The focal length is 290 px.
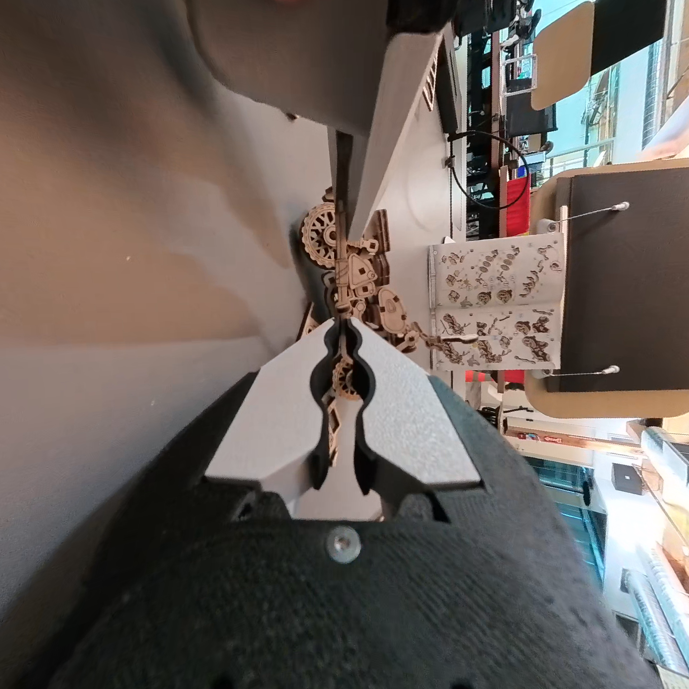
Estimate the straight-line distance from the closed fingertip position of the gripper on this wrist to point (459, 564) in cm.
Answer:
11.8

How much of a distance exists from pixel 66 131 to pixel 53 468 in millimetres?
91

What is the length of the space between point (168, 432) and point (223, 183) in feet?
0.331

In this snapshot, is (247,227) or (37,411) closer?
(37,411)

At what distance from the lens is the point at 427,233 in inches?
15.19

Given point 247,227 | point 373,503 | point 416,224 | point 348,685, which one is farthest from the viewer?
point 416,224

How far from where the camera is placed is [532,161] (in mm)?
3510

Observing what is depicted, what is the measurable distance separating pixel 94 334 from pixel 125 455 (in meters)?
0.039

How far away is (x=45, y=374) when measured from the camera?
7.6 cm

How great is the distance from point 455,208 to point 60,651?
25.22 inches

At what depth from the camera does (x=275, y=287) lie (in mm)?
148

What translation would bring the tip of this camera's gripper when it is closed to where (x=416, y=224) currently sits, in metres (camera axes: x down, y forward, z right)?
(-0.128, 0.191, 0.085)

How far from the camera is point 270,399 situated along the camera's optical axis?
3.34 inches

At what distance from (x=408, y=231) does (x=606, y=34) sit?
6.029ft

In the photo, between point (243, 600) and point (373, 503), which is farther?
point (373, 503)

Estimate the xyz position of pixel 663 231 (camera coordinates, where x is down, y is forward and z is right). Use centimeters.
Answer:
(-14.5, 37.2, 41.1)

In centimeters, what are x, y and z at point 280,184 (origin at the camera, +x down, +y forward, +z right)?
(-8.3, 14.9, -3.3)

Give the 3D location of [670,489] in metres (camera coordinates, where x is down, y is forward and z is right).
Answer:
(2.041, 4.074, 4.600)

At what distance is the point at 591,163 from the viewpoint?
14.440 ft

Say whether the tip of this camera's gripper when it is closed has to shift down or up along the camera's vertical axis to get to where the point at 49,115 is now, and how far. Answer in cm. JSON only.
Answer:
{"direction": "up", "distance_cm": 4.6}

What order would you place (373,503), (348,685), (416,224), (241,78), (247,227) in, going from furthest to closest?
(416,224) → (373,503) → (247,227) → (241,78) → (348,685)

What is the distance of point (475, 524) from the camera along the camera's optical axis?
0.185 ft

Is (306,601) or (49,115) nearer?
(306,601)

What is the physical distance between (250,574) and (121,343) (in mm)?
80

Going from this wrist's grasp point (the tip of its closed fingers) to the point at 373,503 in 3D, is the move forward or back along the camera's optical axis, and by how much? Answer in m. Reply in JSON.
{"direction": "forward", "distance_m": 0.102}

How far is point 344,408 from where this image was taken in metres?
0.209

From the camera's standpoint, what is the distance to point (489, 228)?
1.642 m
